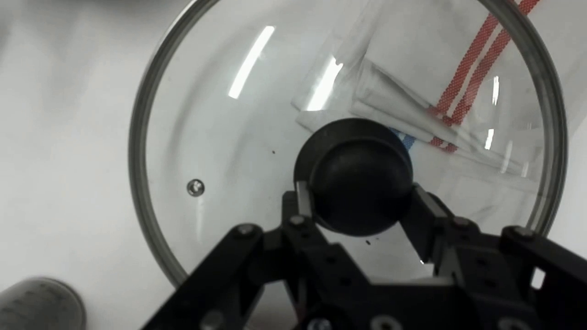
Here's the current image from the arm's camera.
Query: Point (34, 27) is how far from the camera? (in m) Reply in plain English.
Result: By my estimate, point (34, 27) is 0.261 metres from the camera.
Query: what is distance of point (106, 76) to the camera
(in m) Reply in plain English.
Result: The camera sees point (106, 76) at a depth of 0.271 metres.
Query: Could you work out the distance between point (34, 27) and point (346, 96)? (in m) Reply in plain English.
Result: Between point (34, 27) and point (346, 96), the distance is 0.249 metres.
